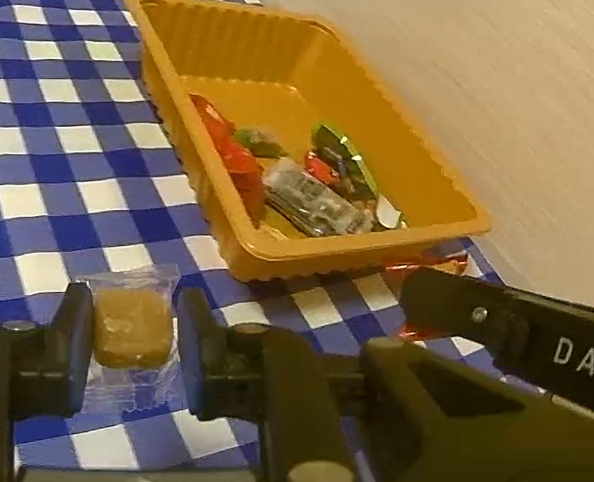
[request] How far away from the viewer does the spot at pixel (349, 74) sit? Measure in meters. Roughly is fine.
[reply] 0.53m
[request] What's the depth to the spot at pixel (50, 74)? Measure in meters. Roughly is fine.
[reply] 0.44m
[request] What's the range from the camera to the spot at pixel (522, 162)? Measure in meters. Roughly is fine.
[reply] 0.49m
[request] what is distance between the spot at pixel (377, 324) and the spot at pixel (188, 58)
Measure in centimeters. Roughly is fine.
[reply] 27cm
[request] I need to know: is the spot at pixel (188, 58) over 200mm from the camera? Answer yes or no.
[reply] yes
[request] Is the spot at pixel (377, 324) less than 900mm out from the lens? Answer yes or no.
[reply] yes
